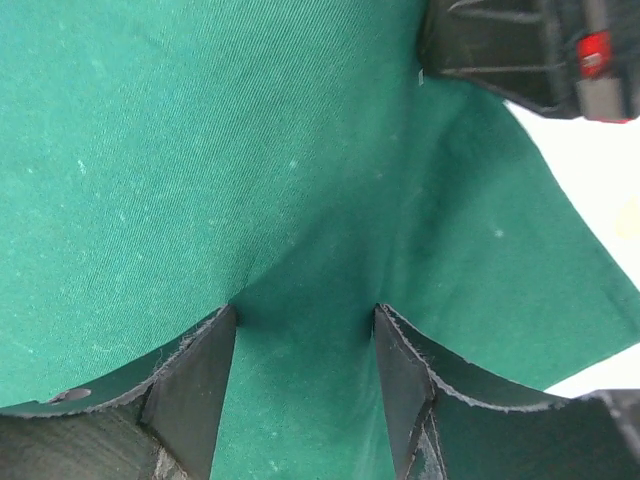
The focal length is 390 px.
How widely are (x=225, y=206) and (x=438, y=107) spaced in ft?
0.286

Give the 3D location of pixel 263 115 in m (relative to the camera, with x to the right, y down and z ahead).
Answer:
(-0.020, -0.041, 0.124)

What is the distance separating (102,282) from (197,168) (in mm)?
58

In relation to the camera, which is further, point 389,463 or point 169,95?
point 389,463

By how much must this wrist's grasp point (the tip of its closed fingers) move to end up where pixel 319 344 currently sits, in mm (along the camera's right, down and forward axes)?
(5, 15, 4)

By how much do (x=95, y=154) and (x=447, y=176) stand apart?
129 millimetres

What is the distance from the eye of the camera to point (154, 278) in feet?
0.468

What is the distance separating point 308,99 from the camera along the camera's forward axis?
12.3 centimetres

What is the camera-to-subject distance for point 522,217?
0.162 m

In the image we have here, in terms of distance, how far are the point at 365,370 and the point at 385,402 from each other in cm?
3.6

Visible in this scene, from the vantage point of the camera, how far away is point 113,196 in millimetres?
133

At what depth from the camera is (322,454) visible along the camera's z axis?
0.164 meters

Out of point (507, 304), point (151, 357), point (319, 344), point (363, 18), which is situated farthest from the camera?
point (507, 304)

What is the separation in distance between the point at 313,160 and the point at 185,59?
0.050m

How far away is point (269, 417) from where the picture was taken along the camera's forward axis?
160mm

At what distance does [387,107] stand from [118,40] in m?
0.087

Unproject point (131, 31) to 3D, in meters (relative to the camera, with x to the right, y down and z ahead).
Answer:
(-0.059, -0.064, 0.117)

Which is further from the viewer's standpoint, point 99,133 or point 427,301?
point 427,301

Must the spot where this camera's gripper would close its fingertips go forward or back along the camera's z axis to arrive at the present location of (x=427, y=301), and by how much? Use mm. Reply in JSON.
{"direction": "forward", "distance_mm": 25}

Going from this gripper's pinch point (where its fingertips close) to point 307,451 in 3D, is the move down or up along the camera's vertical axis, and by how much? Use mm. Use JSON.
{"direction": "down", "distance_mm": 63}

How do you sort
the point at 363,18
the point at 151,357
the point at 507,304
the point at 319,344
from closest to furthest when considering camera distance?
the point at 151,357
the point at 363,18
the point at 319,344
the point at 507,304

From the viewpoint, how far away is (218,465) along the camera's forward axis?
0.537 ft

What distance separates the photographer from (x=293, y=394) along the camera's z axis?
158 mm

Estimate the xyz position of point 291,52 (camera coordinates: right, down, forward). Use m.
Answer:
(-0.011, -0.058, 0.118)

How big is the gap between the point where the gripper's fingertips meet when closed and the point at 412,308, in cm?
5.1

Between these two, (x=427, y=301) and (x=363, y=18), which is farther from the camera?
(x=427, y=301)

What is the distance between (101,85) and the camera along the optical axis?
12.1cm
